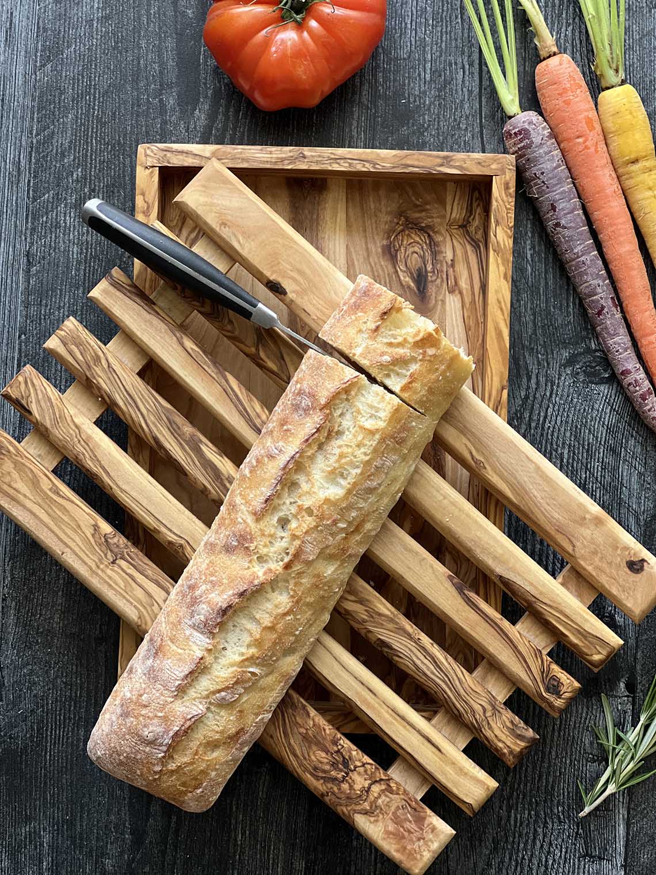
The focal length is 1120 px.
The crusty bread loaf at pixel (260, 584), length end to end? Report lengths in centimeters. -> Roughly 25.2 cm.
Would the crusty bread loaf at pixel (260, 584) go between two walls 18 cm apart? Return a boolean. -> True
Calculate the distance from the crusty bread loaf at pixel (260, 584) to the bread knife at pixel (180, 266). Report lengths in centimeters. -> Roughly 18.7 cm.
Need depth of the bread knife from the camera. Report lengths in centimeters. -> Roughly 64.1 cm.
